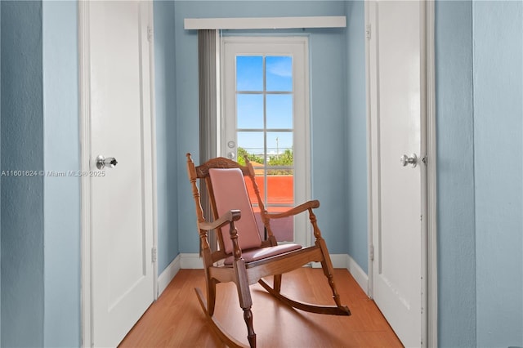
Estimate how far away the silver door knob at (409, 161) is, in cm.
156.0
